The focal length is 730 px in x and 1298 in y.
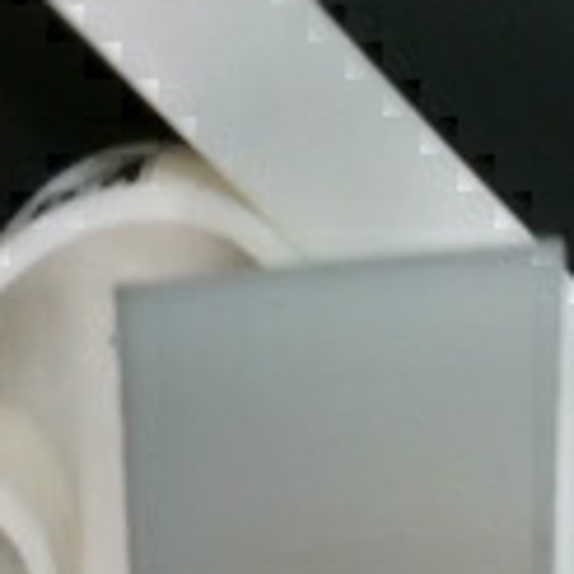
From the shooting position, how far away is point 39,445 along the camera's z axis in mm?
139

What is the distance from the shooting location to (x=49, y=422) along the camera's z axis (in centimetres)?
14.4

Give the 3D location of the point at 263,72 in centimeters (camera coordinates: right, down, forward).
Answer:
(-0.4, -1.9, 11.5)

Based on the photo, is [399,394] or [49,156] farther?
[49,156]

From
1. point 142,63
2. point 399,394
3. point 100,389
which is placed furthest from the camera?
point 100,389

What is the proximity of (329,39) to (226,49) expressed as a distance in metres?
0.02

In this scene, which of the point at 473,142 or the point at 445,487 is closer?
the point at 445,487

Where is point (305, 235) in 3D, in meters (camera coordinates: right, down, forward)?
(0.003, -0.005, 0.120)

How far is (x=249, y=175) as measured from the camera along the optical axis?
11.7cm

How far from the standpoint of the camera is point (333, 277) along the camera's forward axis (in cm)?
7.2

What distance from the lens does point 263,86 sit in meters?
0.12

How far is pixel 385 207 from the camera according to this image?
12.0cm

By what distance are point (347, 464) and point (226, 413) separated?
0.01 meters

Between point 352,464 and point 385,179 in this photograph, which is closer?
point 352,464

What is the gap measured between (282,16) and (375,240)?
2.6 cm

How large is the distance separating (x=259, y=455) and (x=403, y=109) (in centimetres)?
5.6

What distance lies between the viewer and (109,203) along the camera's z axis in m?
0.12

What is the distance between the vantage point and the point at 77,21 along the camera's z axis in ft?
0.37

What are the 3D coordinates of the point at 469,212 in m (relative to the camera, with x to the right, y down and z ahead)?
(0.030, -0.007, 0.122)

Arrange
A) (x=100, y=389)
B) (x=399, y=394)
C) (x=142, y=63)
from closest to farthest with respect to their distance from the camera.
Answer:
(x=399, y=394)
(x=142, y=63)
(x=100, y=389)

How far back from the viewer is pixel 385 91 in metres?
0.12
